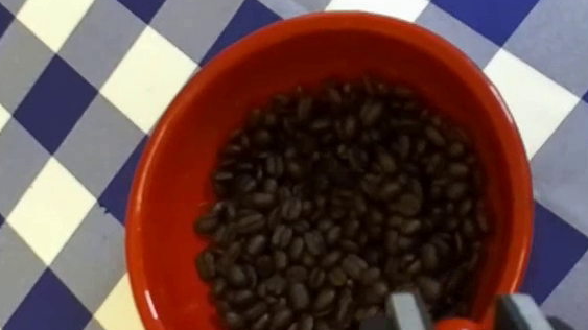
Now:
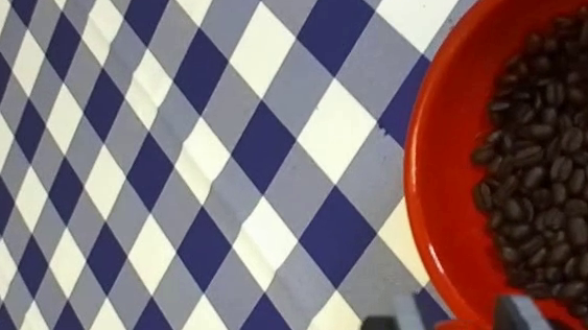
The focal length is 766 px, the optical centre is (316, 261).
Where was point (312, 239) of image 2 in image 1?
[18, 326]
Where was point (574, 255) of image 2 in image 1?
[296, 320]
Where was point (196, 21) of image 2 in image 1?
out of view
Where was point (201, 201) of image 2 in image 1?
out of view
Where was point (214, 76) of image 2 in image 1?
out of view
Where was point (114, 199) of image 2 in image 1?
out of view
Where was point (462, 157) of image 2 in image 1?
[186, 225]
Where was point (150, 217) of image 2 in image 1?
out of view
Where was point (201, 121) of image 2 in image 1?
out of view
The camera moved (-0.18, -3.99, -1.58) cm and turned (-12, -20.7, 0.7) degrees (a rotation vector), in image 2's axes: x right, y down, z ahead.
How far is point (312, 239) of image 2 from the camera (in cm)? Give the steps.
Match in image 1: (18, 326)
Lens distortion: small
Without the rotation = (18, 326) rotated by (12, 20.7, -0.7) degrees = (309, 166)
Shift in y = 166 - 239 = -73 px
Pixels from centre = 166 - 261 = -95 px
Depth = (focal length × move down - pixels from centre × move ahead) / shift = (766 × (-3.99) - (-95) × (-1.58)) / (-73) = (-3056.34 - 150.1) / (-73) = -3206.44 / (-73) = 43.9 cm
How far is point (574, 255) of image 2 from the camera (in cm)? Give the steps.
Match in image 1: (296, 320)
Lens distortion: small
Without the rotation = (296, 320) rotated by (12, 20.7, -0.7) degrees = (584, 154)
Shift in y = 154 - 255 = -101 px
Pixels from centre = 154 - 261 = -107 px
Depth = (focal length × move down - pixels from centre × move ahead) / shift = (766 × (-3.99) - (-107) × (-1.58)) / (-101) = (-3056.34 - 169.06) / (-101) = -3225.4 / (-101) = 31.9 cm
